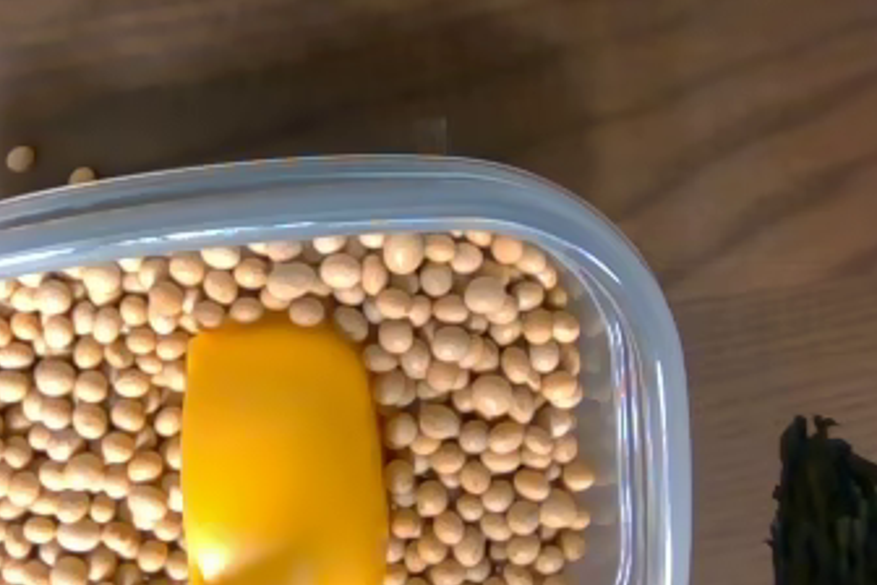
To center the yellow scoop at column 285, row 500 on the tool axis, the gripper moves 6 millimeters left and 35 millimeters down.
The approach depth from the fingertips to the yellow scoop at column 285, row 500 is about 46 millimeters.
